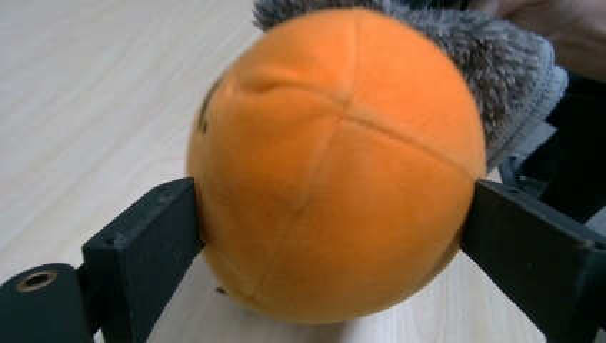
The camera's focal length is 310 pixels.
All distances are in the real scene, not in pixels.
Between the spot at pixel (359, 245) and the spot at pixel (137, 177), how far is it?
about 0.17 m
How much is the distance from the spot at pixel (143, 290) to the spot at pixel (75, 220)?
about 0.14 m
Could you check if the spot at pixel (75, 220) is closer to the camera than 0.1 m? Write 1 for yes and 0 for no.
0
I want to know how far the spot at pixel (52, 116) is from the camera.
about 0.22 m
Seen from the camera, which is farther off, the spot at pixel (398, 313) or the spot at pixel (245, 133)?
the spot at pixel (398, 313)
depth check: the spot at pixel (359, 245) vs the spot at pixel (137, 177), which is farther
the spot at pixel (137, 177)
